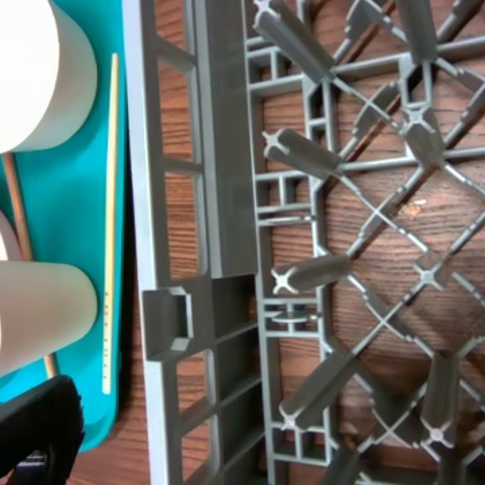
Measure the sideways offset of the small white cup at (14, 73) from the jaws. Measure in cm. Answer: left: 20 cm
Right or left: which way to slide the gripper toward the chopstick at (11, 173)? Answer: left
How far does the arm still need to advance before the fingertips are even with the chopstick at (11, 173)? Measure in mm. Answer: approximately 257 mm
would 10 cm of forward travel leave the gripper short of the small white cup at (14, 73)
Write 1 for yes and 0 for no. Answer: 1
